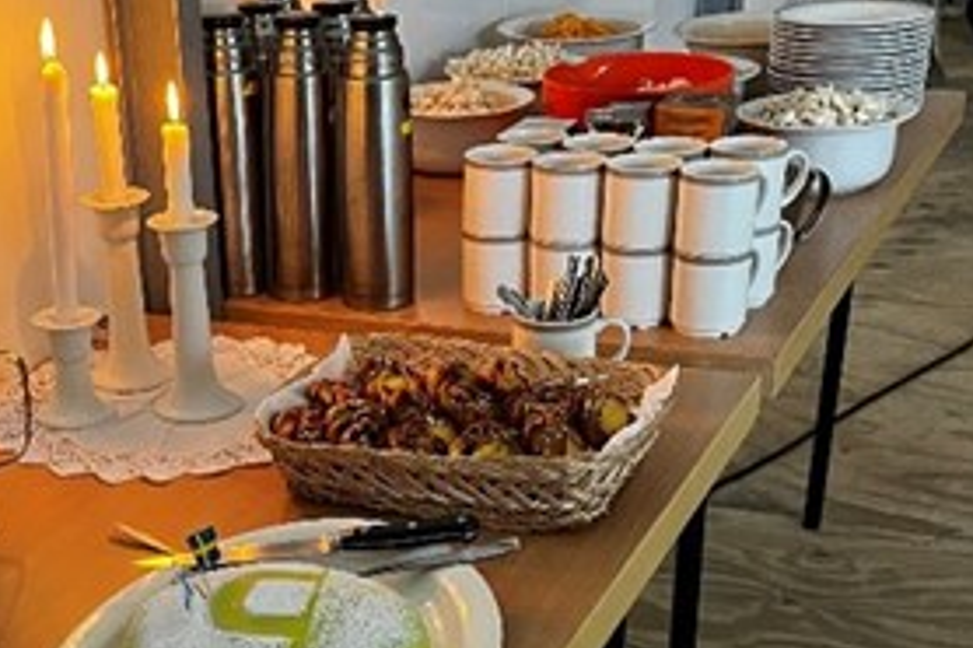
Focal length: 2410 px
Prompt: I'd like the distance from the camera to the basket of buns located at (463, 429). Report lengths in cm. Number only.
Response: 196.3

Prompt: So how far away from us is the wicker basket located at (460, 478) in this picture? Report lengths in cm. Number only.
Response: 188.2

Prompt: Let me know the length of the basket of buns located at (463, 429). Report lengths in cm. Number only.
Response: 32.1

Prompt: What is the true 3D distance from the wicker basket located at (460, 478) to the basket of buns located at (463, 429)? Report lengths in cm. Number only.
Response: 9.3

